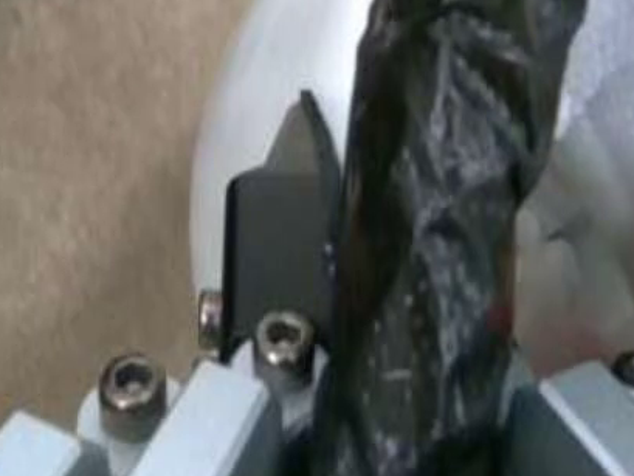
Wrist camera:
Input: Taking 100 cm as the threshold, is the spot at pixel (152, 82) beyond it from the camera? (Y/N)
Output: N
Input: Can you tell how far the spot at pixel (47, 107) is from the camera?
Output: Somewhere near 44.5 cm.
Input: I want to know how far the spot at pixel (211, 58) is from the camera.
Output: About 50.7 cm.
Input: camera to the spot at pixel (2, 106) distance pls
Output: Looks like 43.3 cm.
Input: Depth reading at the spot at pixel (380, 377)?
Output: Depth: 8.2 cm.
